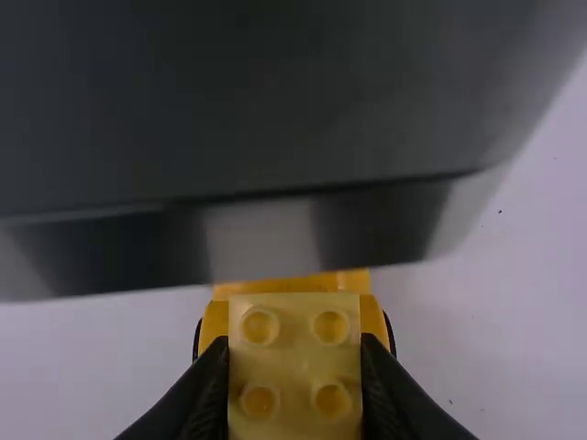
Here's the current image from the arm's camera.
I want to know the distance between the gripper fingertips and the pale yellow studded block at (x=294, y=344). 0.3 in
